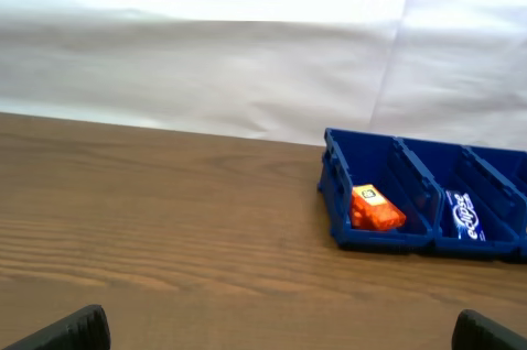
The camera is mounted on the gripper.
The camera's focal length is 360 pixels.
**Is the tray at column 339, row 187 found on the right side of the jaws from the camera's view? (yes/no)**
yes

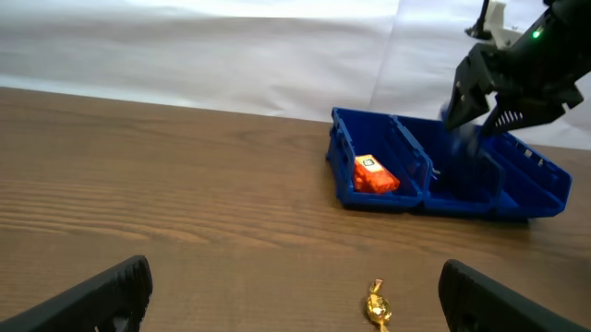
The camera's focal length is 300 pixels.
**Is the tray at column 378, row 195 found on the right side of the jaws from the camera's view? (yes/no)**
yes

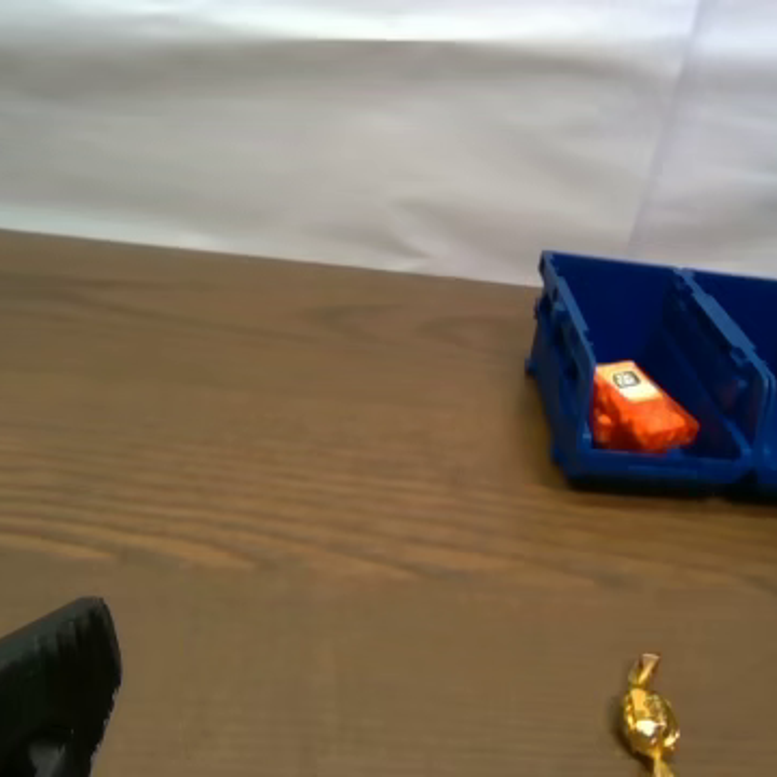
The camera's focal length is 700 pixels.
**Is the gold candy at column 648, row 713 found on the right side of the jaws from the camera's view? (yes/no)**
yes

